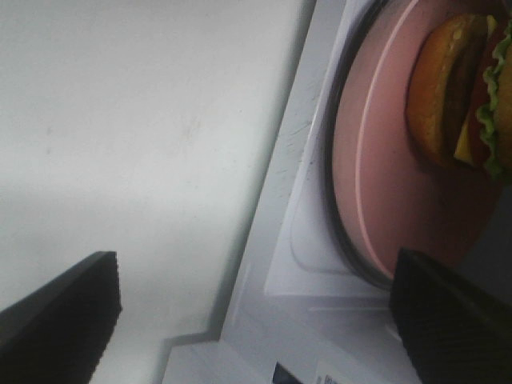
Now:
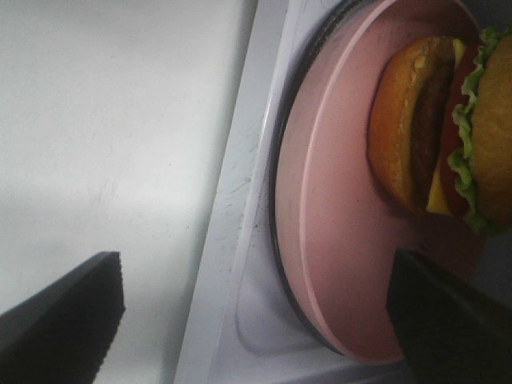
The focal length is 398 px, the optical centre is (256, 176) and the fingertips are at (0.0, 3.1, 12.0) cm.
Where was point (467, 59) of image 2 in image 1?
[498, 31]
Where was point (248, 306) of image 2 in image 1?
[300, 228]
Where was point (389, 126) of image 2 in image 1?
[427, 86]
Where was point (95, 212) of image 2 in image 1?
[185, 141]
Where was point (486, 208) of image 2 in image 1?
[505, 155]
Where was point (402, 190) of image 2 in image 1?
[433, 142]
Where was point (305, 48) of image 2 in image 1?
[364, 14]
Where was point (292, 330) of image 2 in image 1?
[331, 257]
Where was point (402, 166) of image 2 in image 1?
[435, 121]
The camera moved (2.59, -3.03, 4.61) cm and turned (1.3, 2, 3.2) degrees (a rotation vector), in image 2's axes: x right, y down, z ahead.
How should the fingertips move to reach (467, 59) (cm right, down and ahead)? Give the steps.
Match in image 1: (498, 31)
Lens distortion: small
With the camera's turn undone = (498, 31) rotated by (-1.3, -2, -3.2) degrees = (470, 31)
Shift in y = 31 − 59 = -28 px
Pixels from centre = 31 − 176 = -145 px
Depth = (focal length × move down − pixels from centre × move ahead) ÷ shift = (398 × (-3.03) − (-145) × 4.61) ÷ (-28) = (-1205.94 − (-668.45)) ÷ (-28) = -537.49 ÷ (-28) = 19.2 cm
Right of the camera = (x − centre x) × depth ÷ focal length = (467 − 256) × 19.2 ÷ 398 = 10.2 cm
Down from the camera = (y − centre y) × depth ÷ focal length = (59 − 176) × 19.2 ÷ 398 = -5.6 cm
From the fingertips = (right, down, depth) − fingertips = (10.2, -5.6, 19.2) − (0.0, 3.1, 12.0) = (10.2, -8.7, 7.2) cm
If I closed now, would that point be between the fingertips? no
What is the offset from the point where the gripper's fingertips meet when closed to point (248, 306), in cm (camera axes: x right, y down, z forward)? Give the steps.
Match in image 1: (300, 228)
Lens distortion: small
With the camera's turn undone = (300, 228) rotated by (-1.3, -2, -3.2) degrees = (289, 235)
Shift in y = 235 − 306 = -71 px
Pixels from centre = 235 − 176 = 59 px
Depth = (focal length × move down − pixels from centre × move ahead) ÷ shift = (398 × (-3.03) − 59 × 4.61) ÷ (-71) = (-1205.94 − 271.99) ÷ (-71) = -1477.93 ÷ (-71) = 20.8 cm
Right of the camera = (x − centre x) × depth ÷ focal length = (248 − 256) × 20.8 ÷ 398 = -0.4 cm
Down from the camera = (y − centre y) × depth ÷ focal length = (306 − 176) × 20.8 ÷ 398 = 6.8 cm
From the fingertips = (right, down, depth) − fingertips = (-0.4, 6.8, 20.8) − (0.0, 3.1, 12.0) = (-0.4, 3.7, 8.8) cm
If I closed now, would that point be between the fingertips? no
